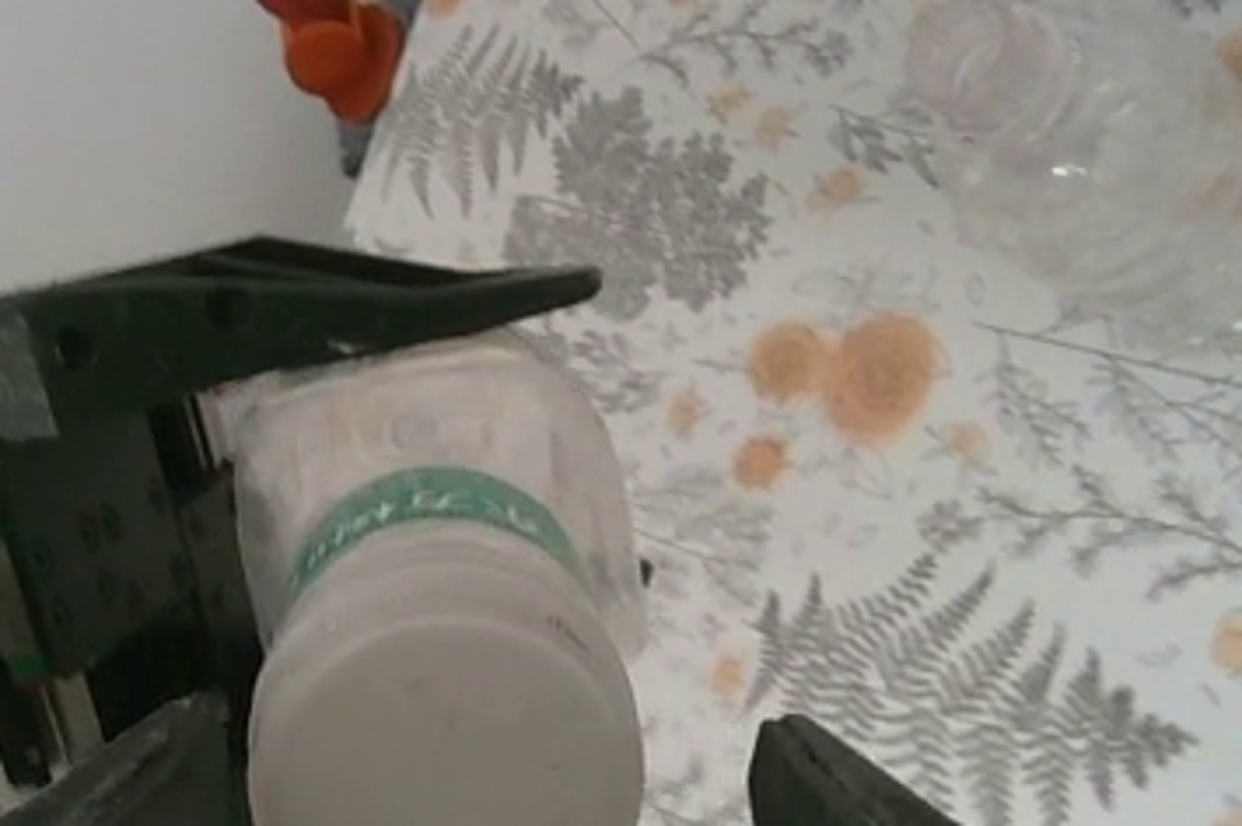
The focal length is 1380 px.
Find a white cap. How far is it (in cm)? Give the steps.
Pixel: (442, 771)
Opposite edges: (253, 745), (641, 745)
Apparent size = 641 - 253 = 388 px
Real size ≈ 3.8 cm
Depth = focal length × real size / apparent size = 1380 × 3.8 / 388 = 13.5 cm
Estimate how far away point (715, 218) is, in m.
0.55
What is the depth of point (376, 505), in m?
0.17
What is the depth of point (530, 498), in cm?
18.1
